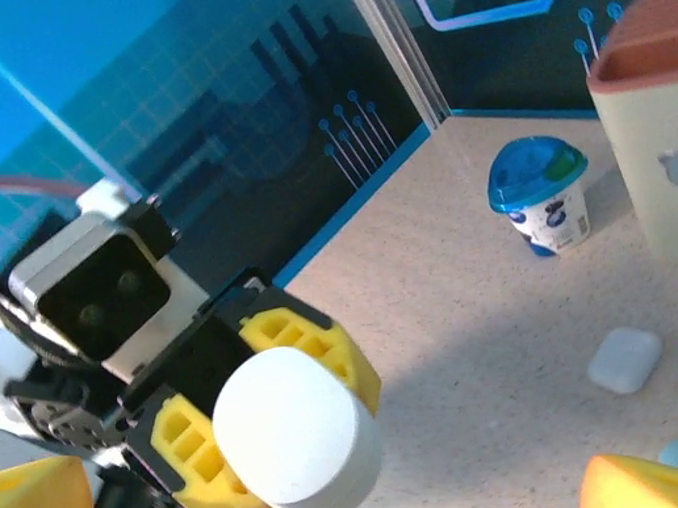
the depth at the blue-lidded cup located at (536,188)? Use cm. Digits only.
50.6

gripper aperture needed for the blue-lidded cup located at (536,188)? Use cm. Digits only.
9.3

